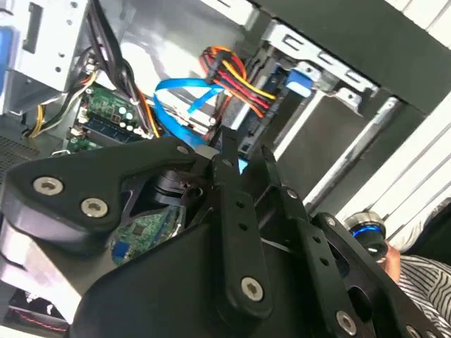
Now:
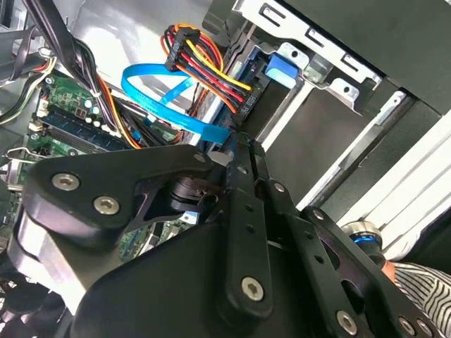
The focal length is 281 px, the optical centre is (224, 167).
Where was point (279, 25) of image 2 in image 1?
[298, 50]
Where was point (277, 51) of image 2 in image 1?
[295, 67]
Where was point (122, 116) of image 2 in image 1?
[156, 121]
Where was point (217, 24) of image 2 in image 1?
[250, 50]
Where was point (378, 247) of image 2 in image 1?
[381, 236]
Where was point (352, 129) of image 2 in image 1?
[355, 128]
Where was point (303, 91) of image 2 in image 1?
[315, 99]
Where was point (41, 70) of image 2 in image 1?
[85, 82]
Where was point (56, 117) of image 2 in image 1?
[94, 123]
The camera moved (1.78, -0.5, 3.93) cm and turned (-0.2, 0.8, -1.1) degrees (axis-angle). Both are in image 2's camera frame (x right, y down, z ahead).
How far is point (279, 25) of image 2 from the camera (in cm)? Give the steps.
In image 1: (298, 50)
Lens distortion: small
With the camera's turn undone = (298, 50) rotated by (0.2, -0.8, 1.1) degrees = (296, 51)
Shift in y = 51 - 25 = 26 px
Pixels from centre = 51 - 167 = -116 px
Depth = (focal length * move down - pixels from centre * move ahead) / shift = (281 * (-0.5) - (-116) * 3.93) / 26 = (-140.5 - (-455.88)) / 26 = 315.38 / 26 = 12.1 cm
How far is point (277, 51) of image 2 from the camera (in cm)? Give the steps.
In image 1: (295, 67)
Lens distortion: small
With the camera's turn undone = (295, 67) rotated by (0.2, -0.8, 1.1) degrees = (293, 68)
Shift in y = 68 - 51 = 17 px
Pixels from centre = 68 - 167 = -99 px
Depth = (focal length * move down - pixels from centre * move ahead) / shift = (281 * (-0.5) - (-99) * 3.93) / 17 = (-140.5 - (-389.07)) / 17 = 248.57 / 17 = 14.6 cm
